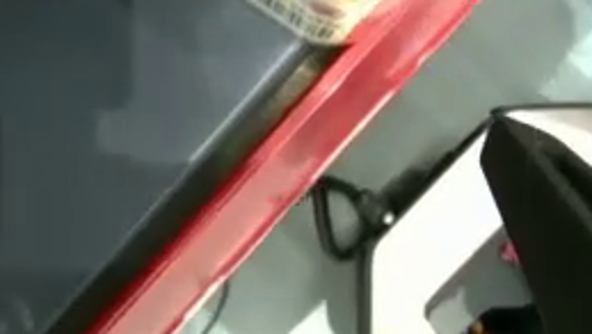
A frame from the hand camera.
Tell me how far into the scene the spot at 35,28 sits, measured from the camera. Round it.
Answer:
~21 centimeters
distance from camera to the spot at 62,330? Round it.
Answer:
~20 centimeters
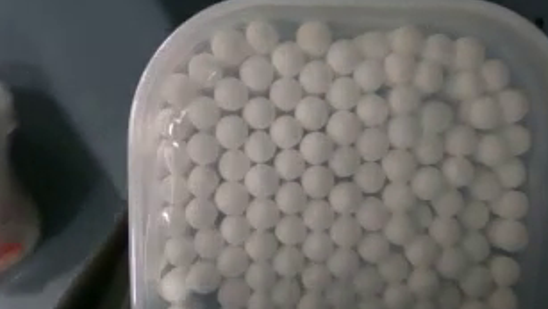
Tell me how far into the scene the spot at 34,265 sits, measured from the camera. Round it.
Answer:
~23 centimeters
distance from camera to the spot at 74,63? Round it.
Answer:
~26 centimeters
